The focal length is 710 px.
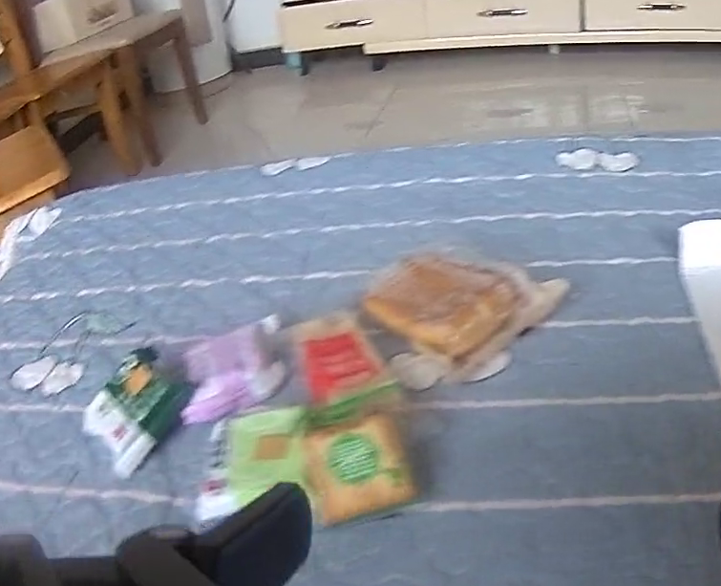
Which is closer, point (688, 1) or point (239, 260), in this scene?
point (239, 260)

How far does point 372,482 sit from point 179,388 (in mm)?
127

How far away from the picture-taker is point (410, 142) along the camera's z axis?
2.002 metres

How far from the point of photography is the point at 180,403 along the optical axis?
0.369 meters

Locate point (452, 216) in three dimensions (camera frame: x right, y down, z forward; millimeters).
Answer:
(66, -56, 521)

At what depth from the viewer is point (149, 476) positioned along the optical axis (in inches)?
13.90

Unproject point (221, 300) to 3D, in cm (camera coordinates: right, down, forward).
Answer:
(-9.6, 0.5, 48.4)

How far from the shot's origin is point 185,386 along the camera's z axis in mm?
371

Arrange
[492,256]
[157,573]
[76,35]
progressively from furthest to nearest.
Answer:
1. [76,35]
2. [492,256]
3. [157,573]

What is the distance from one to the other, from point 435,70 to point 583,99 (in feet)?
2.081

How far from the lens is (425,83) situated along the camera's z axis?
241.4 cm

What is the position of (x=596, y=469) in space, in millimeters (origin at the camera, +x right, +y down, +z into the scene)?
(104, 80, 301)

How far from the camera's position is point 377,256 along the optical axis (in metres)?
0.492

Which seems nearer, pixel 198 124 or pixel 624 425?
pixel 624 425

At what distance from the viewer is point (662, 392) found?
0.332 metres

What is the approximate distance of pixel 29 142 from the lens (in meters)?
1.179

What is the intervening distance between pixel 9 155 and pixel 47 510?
99.4 centimetres

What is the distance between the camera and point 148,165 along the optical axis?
7.045 feet

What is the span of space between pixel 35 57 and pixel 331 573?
2228mm

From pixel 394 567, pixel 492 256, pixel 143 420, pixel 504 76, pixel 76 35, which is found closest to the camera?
pixel 394 567

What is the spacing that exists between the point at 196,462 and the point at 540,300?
0.671ft

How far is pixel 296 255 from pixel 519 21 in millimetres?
2163
